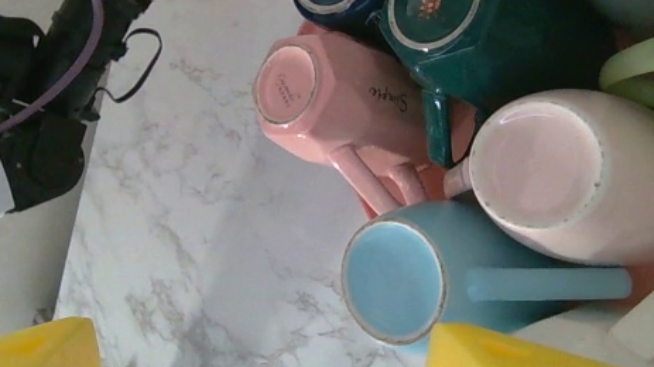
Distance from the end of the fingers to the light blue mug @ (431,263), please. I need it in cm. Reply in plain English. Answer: Distance from the claw tips to the light blue mug @ (431,263) is estimated at 16.5 cm.
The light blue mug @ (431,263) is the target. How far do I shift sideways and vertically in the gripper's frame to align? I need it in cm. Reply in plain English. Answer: To center the light blue mug @ (431,263) on the tool axis, the gripper moves 7.2 cm to the right and 7.9 cm down.
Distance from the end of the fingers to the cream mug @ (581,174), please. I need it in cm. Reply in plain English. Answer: Distance from the claw tips to the cream mug @ (581,174) is estimated at 16.1 cm.
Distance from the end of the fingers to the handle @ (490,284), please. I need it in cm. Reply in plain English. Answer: Distance from the claw tips to the handle @ (490,284) is estimated at 17.3 cm.
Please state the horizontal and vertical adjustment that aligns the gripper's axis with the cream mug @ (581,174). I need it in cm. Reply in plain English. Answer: To line the gripper up with the cream mug @ (581,174) in its own frame, it should move 11.6 cm to the right and 2.6 cm down.
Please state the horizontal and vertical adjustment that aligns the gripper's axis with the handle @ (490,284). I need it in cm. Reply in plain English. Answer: The sideways and vertical offset from the gripper's axis to the handle @ (490,284) is 9.6 cm to the right and 8.4 cm down.
